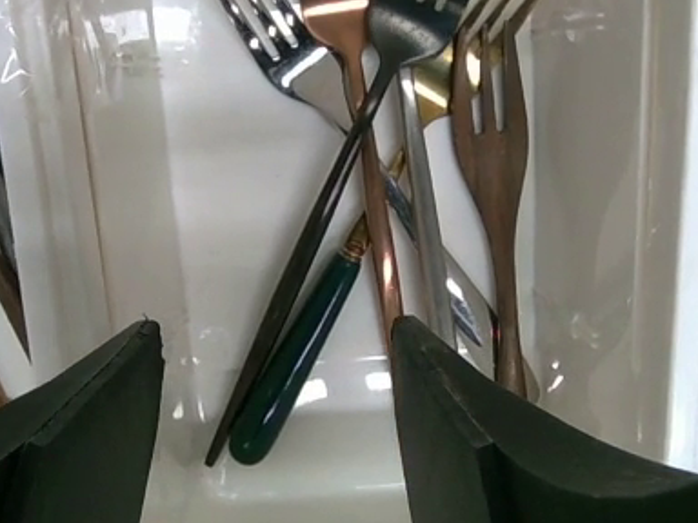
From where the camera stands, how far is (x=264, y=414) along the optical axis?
0.813ft

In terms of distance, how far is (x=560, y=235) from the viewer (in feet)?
0.750

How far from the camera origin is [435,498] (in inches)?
3.97

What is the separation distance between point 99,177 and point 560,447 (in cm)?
12.4

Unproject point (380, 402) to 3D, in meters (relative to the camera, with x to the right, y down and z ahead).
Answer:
(0.011, 0.050, 0.260)

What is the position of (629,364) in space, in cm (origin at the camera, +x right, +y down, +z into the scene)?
(6.9, 2.5, 18.3)

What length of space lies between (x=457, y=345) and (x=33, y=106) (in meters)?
0.161

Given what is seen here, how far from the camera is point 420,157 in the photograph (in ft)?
0.750

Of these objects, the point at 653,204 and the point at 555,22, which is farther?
the point at 555,22

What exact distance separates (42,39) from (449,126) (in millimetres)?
134

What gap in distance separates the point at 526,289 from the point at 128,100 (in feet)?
0.473

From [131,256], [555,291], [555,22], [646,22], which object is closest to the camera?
[646,22]

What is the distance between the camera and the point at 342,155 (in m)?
0.226

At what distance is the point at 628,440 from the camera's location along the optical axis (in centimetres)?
18.9

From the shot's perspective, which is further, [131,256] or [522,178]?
[522,178]

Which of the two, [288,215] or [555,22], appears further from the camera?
[288,215]

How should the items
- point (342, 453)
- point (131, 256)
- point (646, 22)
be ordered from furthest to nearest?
1. point (342, 453)
2. point (131, 256)
3. point (646, 22)

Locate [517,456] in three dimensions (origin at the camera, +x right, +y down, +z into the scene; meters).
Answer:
(0.018, 0.020, 0.077)

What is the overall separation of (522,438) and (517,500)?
22 mm

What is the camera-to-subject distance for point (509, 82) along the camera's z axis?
0.227m

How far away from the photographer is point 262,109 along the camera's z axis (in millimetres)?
230

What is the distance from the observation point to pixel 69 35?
0.149 meters

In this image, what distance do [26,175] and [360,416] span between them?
0.517ft
